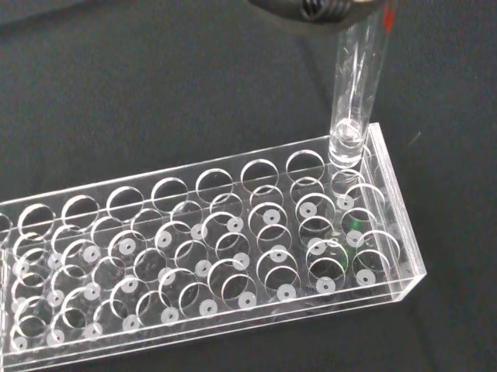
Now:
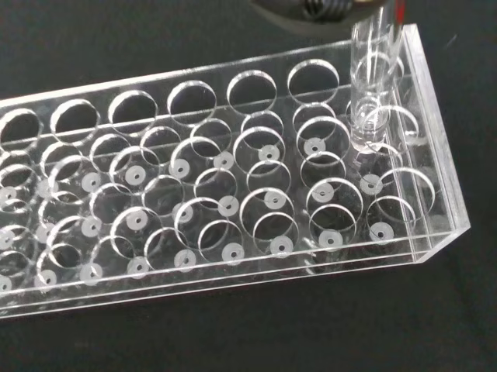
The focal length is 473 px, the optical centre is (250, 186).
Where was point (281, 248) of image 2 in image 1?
[286, 294]
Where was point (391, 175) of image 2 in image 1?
[370, 234]
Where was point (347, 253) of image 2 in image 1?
[340, 296]
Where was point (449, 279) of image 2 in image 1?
[420, 319]
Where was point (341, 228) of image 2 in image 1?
[333, 276]
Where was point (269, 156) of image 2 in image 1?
[271, 218]
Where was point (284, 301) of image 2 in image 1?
[287, 339]
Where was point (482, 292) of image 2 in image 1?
[447, 330]
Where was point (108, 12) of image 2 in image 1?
[139, 99]
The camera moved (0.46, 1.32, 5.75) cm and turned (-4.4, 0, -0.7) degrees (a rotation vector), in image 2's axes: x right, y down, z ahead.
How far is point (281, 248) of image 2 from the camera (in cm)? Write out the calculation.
Match in image 1: (286, 294)
Lens distortion: small
Corrected for the turn = (286, 294) rotated by (4.4, 0, 0.7) degrees = (284, 257)
Disparity in y = 257 − 248 = 9 px, too small to triangulate
Estimated depth ≈ 23.3 cm
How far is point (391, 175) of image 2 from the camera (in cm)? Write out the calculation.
Match in image 1: (370, 234)
Lens distortion: small
Corrected for the turn = (370, 234) rotated by (4.4, 0, 0.7) degrees = (369, 199)
Disparity in y = 199 − 175 = 24 px
Pixels from centre = 199 − 186 = 13 px
Depth = (focal length × move down − pixels from centre × move ahead) ÷ disparity = (473 × 1.32 − 13 × 5.75) ÷ 24 = (624.36 − 74.75) ÷ 24 = 549.61 ÷ 24 = 22.9 cm
